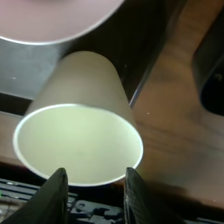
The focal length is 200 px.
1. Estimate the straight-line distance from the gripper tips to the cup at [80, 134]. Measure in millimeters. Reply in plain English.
The distance from the fingertips to the cup at [80, 134] is 79 mm.
